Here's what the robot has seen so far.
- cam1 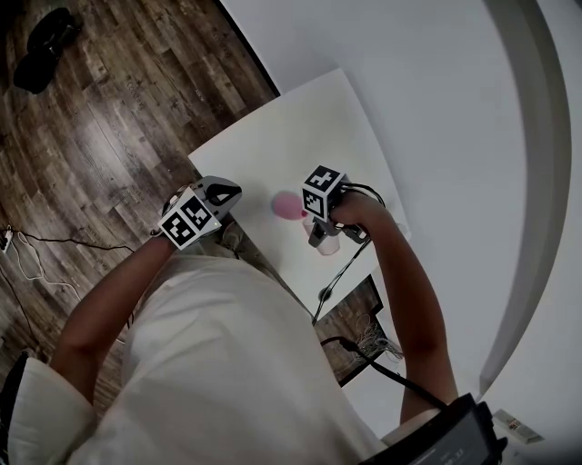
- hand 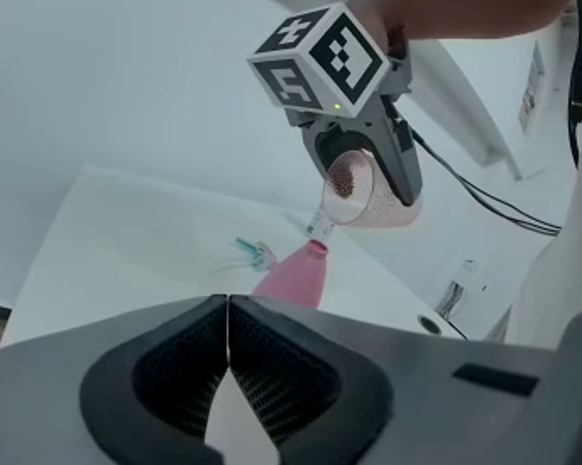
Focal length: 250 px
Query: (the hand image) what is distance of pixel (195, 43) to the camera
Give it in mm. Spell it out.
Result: four hundred sixty-six millimetres
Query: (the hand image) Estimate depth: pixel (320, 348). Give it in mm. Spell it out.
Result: eighty-one millimetres
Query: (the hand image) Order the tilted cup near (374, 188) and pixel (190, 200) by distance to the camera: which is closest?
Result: the tilted cup near (374, 188)
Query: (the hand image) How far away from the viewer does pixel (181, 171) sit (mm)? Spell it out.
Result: six hundred twenty-nine millimetres
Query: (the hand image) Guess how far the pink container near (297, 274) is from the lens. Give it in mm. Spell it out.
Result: two hundred ninety millimetres
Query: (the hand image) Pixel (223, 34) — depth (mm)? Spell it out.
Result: four hundred eighty-six millimetres
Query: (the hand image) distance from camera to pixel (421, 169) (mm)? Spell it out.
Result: one thousand one hundred seventy-seven millimetres
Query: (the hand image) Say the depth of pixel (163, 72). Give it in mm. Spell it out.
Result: four hundred sixty-six millimetres
